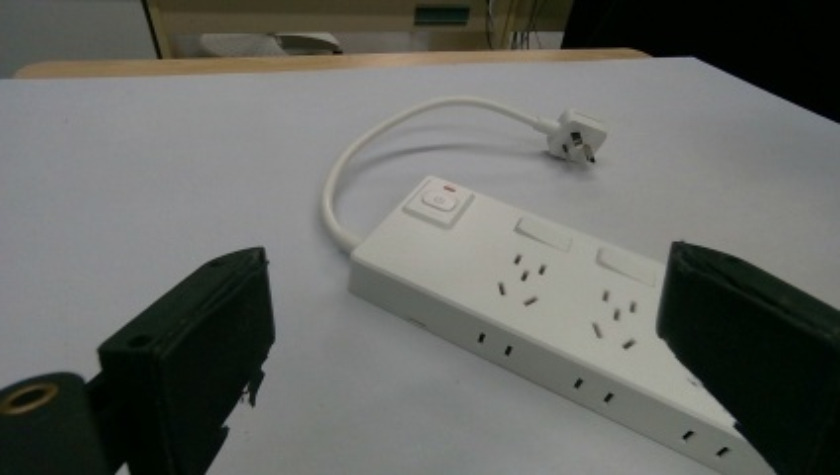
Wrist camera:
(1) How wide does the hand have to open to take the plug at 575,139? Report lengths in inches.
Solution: approx. 1.3 inches
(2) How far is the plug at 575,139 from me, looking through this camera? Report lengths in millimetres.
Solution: approx. 320 millimetres
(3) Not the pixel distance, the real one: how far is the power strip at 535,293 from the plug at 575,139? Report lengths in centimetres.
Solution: approx. 17.1 centimetres
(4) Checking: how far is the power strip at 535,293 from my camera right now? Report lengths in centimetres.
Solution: approx. 19.6 centimetres
